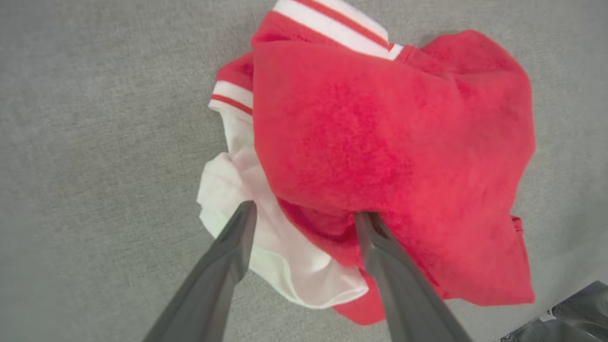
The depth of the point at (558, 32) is ten inches.
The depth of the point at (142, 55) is six inches.
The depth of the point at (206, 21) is six inches.
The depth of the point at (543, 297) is eleven inches.
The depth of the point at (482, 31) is eight inches.
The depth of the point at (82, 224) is six inches.
